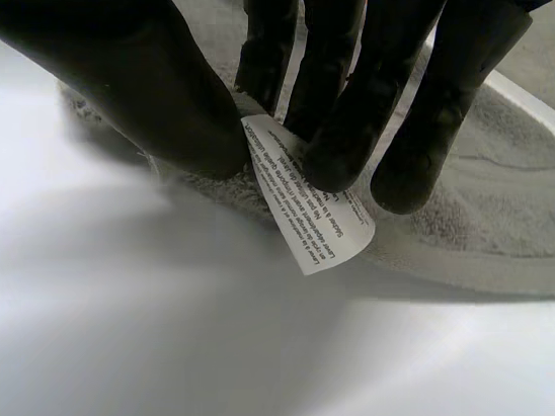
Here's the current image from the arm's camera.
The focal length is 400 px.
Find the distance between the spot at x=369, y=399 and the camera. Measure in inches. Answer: 5 in.
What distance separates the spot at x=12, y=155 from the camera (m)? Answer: 0.14 m.
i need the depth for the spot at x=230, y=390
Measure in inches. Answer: 4 in.
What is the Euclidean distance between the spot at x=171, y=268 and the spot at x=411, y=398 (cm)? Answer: 9 cm.
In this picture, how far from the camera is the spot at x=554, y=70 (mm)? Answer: 642 mm.
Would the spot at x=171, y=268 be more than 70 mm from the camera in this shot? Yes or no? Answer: Yes.
